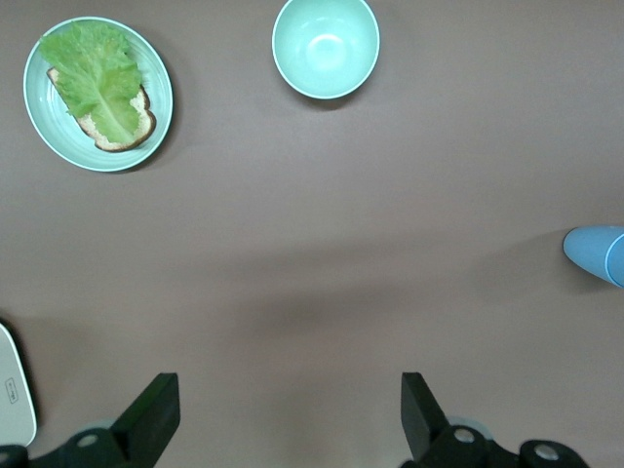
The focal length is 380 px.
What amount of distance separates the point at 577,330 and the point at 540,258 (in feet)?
0.450

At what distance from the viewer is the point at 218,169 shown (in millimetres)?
552

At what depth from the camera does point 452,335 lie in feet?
1.963

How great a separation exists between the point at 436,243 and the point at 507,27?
1.034 ft

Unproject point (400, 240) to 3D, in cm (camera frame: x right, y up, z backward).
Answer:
(12.8, -0.3, -57.1)

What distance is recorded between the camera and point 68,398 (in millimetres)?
616

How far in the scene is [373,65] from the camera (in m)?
0.527

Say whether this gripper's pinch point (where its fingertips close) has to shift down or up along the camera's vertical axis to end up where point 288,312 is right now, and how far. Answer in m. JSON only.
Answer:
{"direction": "down", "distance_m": 0.054}

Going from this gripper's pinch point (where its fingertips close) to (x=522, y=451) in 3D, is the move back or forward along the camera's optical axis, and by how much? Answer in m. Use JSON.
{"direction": "back", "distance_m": 0.066}

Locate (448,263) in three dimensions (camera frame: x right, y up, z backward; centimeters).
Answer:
(20.3, -3.9, -57.8)

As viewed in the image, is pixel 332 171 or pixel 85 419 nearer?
pixel 332 171

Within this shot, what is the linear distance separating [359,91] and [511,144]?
235 millimetres

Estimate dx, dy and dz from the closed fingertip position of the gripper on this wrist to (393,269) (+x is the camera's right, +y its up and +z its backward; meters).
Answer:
(0.130, 0.014, -0.415)

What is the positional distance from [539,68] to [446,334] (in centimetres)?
41.3

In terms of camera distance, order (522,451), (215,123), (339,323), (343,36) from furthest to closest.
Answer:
1. (339,323)
2. (215,123)
3. (343,36)
4. (522,451)

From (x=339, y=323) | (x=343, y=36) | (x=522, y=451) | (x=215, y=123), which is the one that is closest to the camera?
(x=522, y=451)

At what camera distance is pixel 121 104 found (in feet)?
1.667

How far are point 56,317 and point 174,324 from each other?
0.613 feet

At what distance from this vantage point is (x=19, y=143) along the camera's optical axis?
0.545 meters

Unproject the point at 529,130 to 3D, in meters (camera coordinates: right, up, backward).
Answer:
(0.311, 0.157, -0.543)

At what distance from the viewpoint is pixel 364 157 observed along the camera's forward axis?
549 mm

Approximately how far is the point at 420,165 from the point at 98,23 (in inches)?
18.76

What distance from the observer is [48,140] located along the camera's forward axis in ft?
1.713

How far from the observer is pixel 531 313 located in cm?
59.2

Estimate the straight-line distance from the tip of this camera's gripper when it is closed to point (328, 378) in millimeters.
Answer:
477

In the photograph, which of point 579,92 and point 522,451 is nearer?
point 522,451
